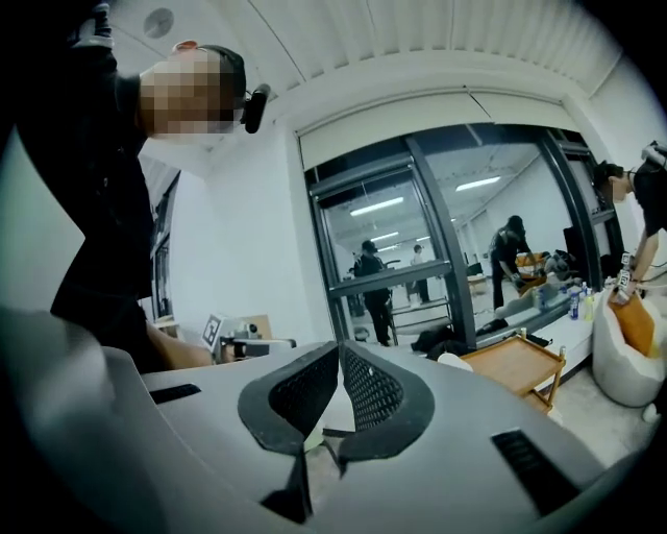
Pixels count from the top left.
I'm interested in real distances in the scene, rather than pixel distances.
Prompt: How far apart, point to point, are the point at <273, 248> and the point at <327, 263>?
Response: 0.402 m

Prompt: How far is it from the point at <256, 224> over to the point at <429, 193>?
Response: 1.242 m

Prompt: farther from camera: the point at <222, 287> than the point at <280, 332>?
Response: Yes

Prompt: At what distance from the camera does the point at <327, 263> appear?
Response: 1.170 m

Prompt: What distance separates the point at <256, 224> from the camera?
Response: 1.064 m

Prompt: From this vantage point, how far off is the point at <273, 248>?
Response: 0.995 m

